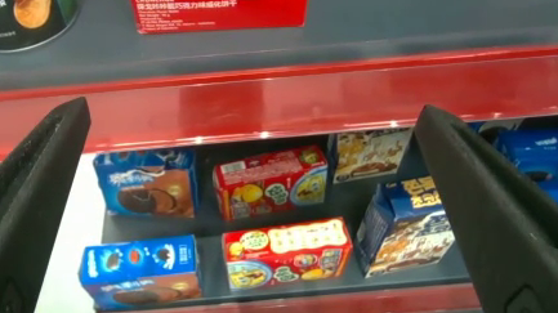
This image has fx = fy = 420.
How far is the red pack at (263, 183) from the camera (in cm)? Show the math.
Real span ≈ 14.9 cm
Endpoints: (217, 193), (327, 171)
Span in the image = sqrt((327 - 217)^2 + (193 - 171)^2) = 112 px
Distance = focal length * real span / span in the image = 420 * 14.9 / 112 = 55.9 cm
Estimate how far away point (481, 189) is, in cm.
9.5
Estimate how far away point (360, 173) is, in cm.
62.1
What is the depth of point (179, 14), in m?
0.233
